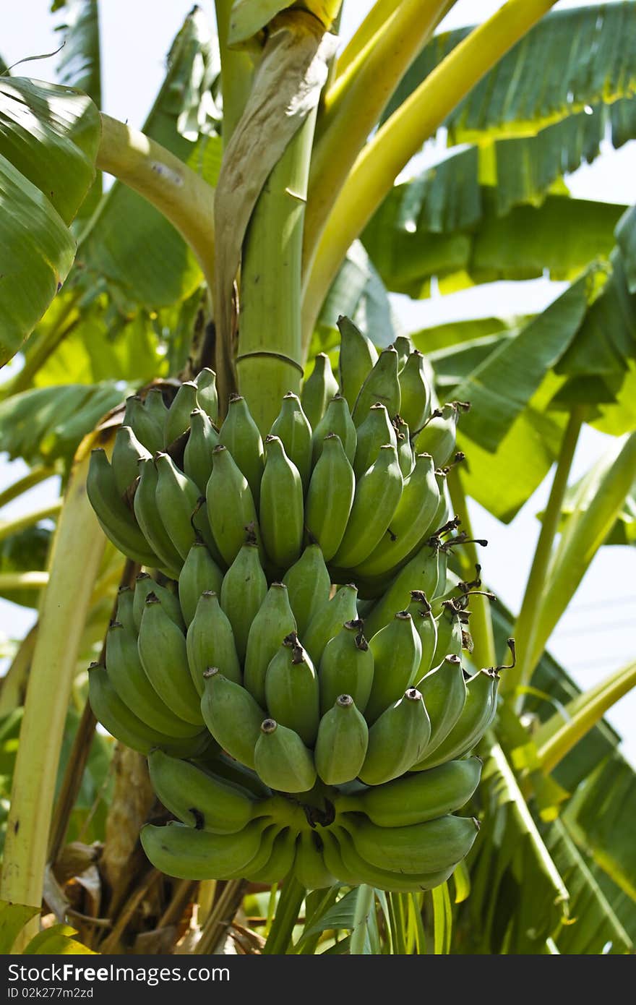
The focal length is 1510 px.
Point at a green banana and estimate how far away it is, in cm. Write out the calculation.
Position in the image: (415, 795)
Edges: (337, 811), (479, 777)
Span in pixels = √((479 − 337)² + (811 − 777)²) = 146 px
True span ≈ 11.4 cm
Depth = focal length × true span / span in pixels = 1510 × 11.4 / 146 = 117.9 cm
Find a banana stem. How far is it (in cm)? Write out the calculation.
Position in the image: (275, 285)
Edges: (260, 430), (314, 110)
Span in pixels = √((314 − 260)² + (430 − 110)²) = 325 px
True span ≈ 29.8 cm
Depth = focal length × true span / span in pixels = 1510 × 29.8 / 325 = 138.5 cm
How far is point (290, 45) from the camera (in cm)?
145.0
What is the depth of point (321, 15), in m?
1.47
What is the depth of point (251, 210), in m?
1.39
